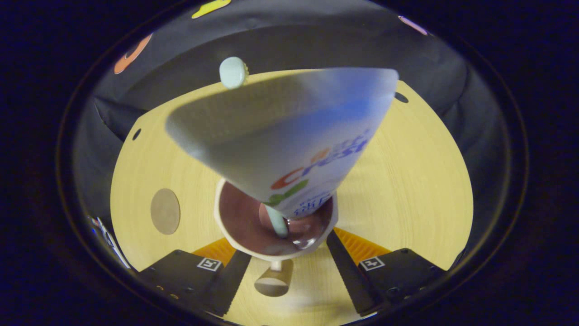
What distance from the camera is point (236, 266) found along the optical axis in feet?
0.237

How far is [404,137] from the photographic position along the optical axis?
209mm

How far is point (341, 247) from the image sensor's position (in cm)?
9.4

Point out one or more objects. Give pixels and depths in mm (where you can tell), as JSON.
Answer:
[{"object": "bare desktop", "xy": [406, 180], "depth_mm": 174}, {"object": "cup", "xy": [226, 213]}, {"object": "toothbrush", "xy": [233, 72]}, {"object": "toothpaste tube", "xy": [289, 141]}, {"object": "stubby handle", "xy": [273, 283]}, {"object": "coaster", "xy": [165, 211]}]

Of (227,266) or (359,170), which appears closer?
(227,266)

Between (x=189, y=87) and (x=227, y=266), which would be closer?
(x=227, y=266)

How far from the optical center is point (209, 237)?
153 mm

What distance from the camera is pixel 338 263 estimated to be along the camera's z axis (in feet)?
0.281

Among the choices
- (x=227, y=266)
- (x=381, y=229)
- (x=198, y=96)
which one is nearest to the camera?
(x=227, y=266)

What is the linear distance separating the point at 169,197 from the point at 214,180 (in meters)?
0.107

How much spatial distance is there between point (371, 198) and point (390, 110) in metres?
0.234

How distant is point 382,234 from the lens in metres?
0.146

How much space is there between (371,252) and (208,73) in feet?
1.783

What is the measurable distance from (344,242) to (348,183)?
0.097m

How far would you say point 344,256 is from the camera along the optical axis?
8.2 centimetres

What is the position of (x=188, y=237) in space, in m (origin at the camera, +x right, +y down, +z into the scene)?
(-0.156, 0.120, 0.152)

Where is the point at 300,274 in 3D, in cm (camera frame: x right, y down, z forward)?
(1.1, 15.1, 13.2)

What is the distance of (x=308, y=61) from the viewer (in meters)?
0.310
